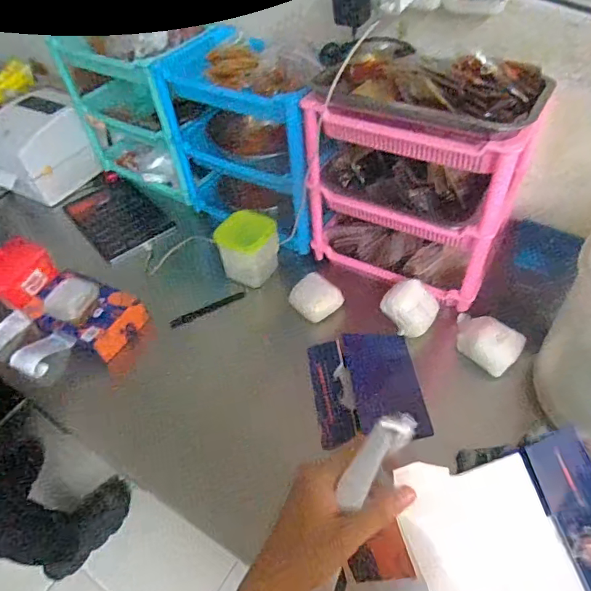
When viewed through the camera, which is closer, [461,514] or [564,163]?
[461,514]

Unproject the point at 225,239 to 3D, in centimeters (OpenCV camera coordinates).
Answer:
(-12.5, -9.9, 82.9)

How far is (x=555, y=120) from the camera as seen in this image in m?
0.64

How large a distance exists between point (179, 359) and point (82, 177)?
0.56 m

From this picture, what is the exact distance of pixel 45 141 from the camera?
1.03 meters

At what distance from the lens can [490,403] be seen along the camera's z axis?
2.167ft

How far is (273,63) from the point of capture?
762mm

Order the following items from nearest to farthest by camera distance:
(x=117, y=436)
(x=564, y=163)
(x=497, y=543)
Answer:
(x=497, y=543) → (x=564, y=163) → (x=117, y=436)

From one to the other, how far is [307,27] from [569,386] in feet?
2.22

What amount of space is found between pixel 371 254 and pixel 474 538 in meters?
0.57

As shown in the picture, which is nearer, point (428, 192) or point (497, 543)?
point (497, 543)

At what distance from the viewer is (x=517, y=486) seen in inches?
14.01

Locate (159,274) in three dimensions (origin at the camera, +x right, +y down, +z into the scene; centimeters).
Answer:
(-24.1, -3.7, 82.5)

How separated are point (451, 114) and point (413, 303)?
29.3 cm

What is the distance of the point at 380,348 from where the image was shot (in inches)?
29.18

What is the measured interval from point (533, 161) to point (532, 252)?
14.2 cm

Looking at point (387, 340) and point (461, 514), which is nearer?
point (461, 514)

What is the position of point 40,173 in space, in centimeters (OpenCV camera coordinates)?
(-57.0, -27.3, 104.1)

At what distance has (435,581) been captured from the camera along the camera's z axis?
1.137 ft

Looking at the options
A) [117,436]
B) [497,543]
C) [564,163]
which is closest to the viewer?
[497,543]

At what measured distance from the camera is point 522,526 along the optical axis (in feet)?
1.16

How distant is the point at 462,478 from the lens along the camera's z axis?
1.175 feet

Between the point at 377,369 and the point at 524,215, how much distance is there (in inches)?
13.59
